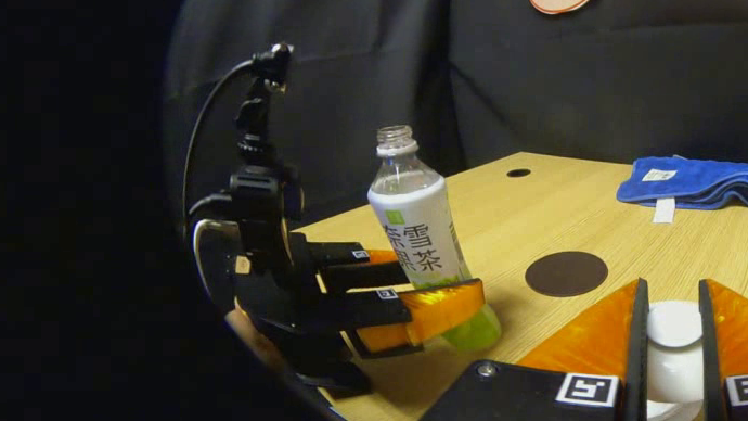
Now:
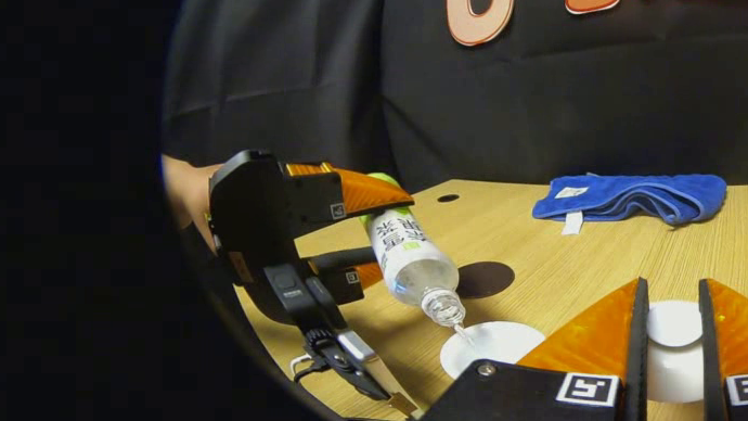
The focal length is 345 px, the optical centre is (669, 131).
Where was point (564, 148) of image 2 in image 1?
[651, 126]
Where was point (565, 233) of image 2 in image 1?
[657, 221]
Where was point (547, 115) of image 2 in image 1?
[638, 92]
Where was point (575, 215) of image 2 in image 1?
[666, 201]
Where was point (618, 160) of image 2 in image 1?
[708, 143]
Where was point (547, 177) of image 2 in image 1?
[631, 156]
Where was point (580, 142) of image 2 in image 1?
[672, 123]
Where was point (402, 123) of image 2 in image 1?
[469, 92]
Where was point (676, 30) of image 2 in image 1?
out of view
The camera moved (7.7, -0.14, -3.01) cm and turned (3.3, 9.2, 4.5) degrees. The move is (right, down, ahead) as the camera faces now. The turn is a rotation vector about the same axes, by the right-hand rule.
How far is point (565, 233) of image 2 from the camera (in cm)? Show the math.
Match in image 1: (657, 221)
Lens distortion: too large to triangulate
Depth ≈ 47.8 cm
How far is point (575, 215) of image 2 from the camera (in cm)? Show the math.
Match in image 1: (666, 201)
Lens distortion: too large to triangulate
Depth ≈ 53.5 cm
